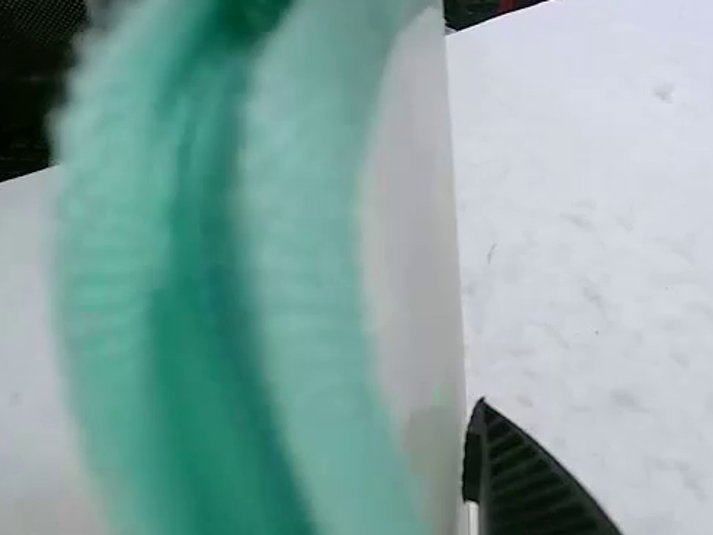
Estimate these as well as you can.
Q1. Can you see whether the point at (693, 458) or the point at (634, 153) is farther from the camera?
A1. The point at (634, 153).

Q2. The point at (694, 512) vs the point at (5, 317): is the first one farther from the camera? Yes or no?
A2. No.

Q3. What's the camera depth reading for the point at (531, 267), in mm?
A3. 344 mm.

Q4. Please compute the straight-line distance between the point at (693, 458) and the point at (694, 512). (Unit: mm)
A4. 23 mm.

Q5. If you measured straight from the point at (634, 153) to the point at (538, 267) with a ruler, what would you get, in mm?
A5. 122 mm.

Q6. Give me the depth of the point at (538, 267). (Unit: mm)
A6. 344 mm.

